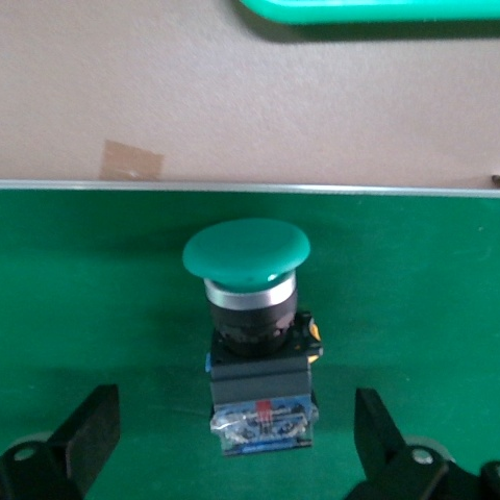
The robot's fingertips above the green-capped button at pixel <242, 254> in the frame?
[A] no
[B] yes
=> A
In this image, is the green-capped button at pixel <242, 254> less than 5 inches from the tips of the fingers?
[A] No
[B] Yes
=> B
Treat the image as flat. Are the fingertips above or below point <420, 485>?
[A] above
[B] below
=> A
